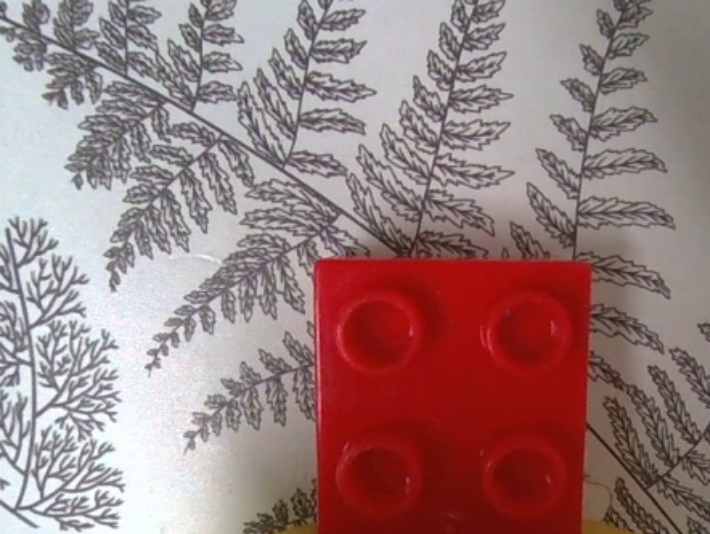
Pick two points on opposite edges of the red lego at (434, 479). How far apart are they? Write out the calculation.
Real size ~ 3.1 cm
Opposite edges: (320, 478), (581, 481)
Apparent size = sqrt((581 - 320)**2 + (481 - 478)**2) = 261 px
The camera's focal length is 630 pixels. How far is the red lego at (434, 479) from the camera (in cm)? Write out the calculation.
Distance = focal length * real size / apparent size = 630 * 3.1 / 261 = 7.5 cm
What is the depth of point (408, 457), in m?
0.071
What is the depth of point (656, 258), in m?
0.090
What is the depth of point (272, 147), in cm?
8.7
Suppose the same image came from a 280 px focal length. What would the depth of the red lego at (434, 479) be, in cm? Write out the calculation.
Distance = focal length * real size / apparent size = 280 * 3.1 / 261 = 3.3 cm
